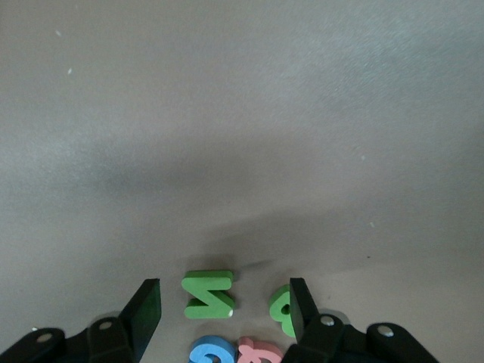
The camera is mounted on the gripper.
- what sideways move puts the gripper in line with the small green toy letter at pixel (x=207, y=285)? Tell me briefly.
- Looks like 0.012 m left.
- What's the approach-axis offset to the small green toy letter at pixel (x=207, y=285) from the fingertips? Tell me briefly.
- 0.021 m forward.
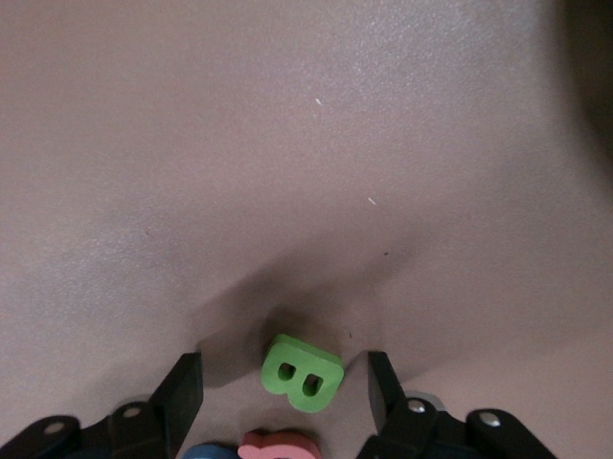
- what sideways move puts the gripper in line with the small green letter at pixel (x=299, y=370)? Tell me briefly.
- Looks like 0.007 m right.
